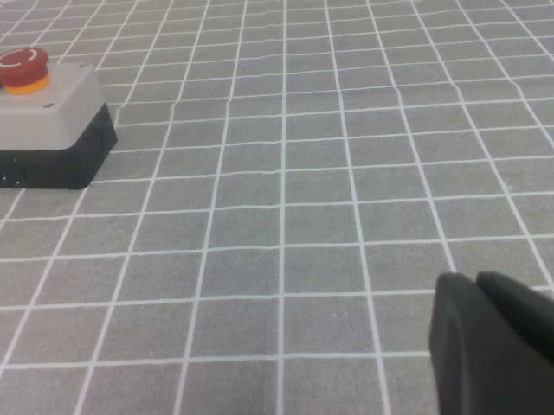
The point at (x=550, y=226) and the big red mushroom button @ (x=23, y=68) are 35.0 cm apart.
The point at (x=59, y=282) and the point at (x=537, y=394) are 29.8 cm apart.
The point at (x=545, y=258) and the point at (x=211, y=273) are 19.0 cm apart.
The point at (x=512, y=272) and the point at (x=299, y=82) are 26.7 cm apart.
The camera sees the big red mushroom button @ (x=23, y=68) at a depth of 35.3 cm.
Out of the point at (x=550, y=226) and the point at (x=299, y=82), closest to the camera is the point at (x=550, y=226).
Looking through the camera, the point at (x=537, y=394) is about 6.3 cm away.
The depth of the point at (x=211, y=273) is 31.0 cm.
